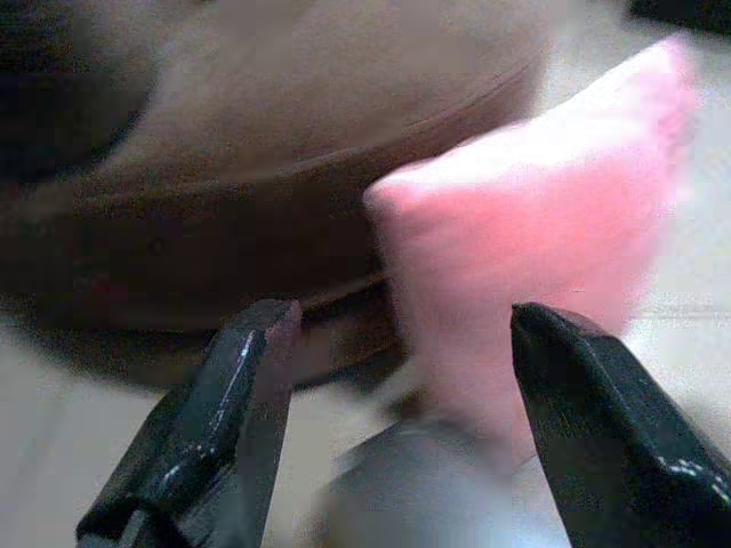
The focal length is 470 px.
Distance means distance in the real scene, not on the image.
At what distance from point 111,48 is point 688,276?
69.1 cm

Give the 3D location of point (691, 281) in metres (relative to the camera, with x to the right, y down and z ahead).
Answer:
(0.430, 0.009, 0.618)

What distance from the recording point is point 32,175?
0.283 meters

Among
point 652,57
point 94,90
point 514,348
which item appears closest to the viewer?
point 514,348

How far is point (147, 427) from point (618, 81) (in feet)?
1.175

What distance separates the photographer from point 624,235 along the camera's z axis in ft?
1.042

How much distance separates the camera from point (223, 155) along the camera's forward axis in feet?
0.900

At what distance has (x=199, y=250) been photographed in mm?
317

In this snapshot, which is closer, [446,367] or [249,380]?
[249,380]

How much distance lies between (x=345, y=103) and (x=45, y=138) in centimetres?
17.5

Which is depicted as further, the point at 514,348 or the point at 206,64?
the point at 206,64

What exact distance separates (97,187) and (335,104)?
0.505 ft

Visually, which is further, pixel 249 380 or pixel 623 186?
pixel 623 186

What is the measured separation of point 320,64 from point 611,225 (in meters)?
0.214

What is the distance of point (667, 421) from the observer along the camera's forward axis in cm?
6.2

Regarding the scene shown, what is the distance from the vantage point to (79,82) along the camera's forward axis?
0.250m

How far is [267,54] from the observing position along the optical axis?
28.0 cm

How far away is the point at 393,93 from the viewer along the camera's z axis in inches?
11.11

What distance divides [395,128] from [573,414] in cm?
24.0

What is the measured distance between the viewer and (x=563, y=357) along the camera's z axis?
3.14 inches

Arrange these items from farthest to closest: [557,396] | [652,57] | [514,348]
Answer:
[652,57], [514,348], [557,396]

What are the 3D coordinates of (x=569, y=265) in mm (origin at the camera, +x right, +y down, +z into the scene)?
(133, -6, 310)

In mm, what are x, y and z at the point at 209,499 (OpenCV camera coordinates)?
(-20, 29, 60)
